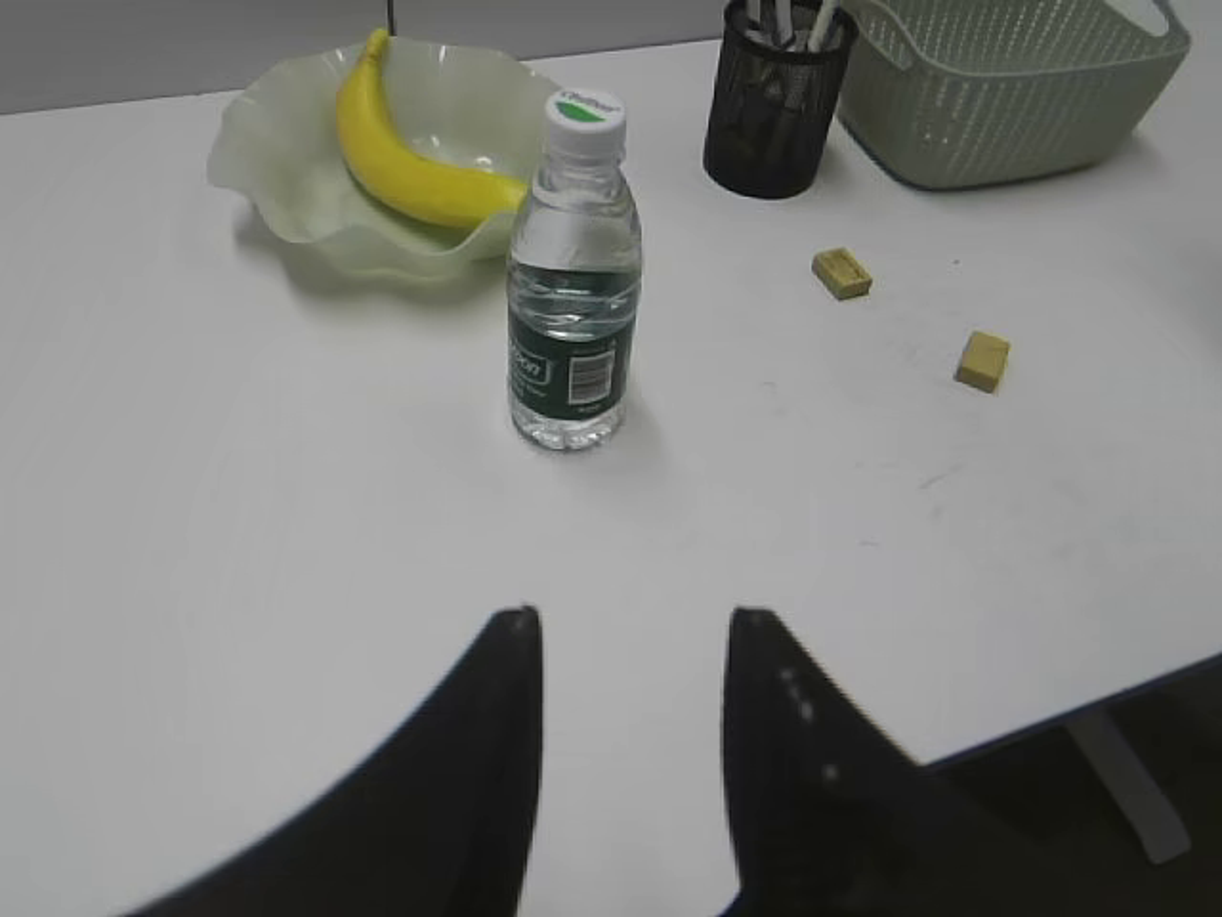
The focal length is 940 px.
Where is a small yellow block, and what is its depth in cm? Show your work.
Pixel: (837, 268)
Endpoints: (824, 253), (859, 295)
Size in the image = √((859 - 824)² + (295 - 253)²) = 55 px
Physical size ≈ 3.4 cm
Depth = focal length × physical size / size in the image = 940 × 3.4 / 55 = 58.1 cm
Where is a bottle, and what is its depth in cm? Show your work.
Pixel: (575, 249)
Endpoints: (508, 269), (640, 269)
Size in the image = 640 - 508 = 132 px
Physical size ≈ 5.5 cm
Depth = focal length × physical size / size in the image = 940 × 5.5 / 132 = 39.2 cm
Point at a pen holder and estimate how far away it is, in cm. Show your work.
Pixel: (774, 96)
Endpoints: (714, 91), (833, 109)
Size in the image = √((833 - 714)² + (109 - 91)²) = 120 px
Physical size ≈ 7.4 cm
Depth = focal length × physical size / size in the image = 940 × 7.4 / 120 = 58.0 cm
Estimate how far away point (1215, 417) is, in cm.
50.9
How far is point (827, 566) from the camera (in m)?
0.426
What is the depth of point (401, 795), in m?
0.076
